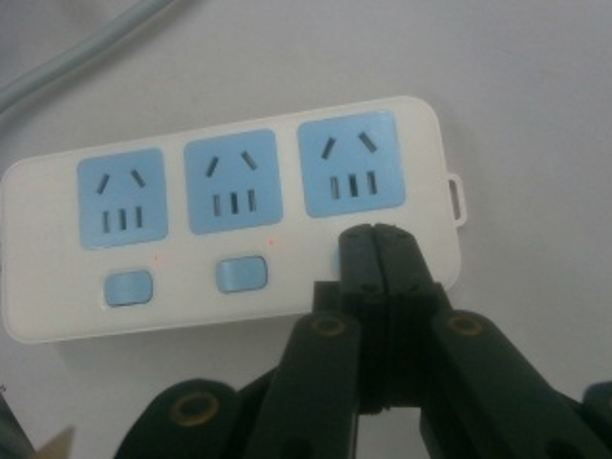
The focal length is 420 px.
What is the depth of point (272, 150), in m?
0.146
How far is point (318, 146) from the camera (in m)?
0.145
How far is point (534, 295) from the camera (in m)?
0.160
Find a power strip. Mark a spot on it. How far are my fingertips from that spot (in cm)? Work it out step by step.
Where the fingertips would meet: pixel (368, 253), depth ≈ 11.2 cm
Power strip: pixel (171, 230), depth ≈ 14.7 cm
Forward = object depth - fingertip depth = 14.7 - 11.2 = 3.5 cm
Right of the fingertips ≈ -6.7 cm
Down from the fingertips ≈ -0.6 cm
Straight-line distance = sqrt(forward^2 + right^2 + down^2) = sqrt(3.5^2 + (-6.7)^2 + (-0.6)^2) = 7.6 cm
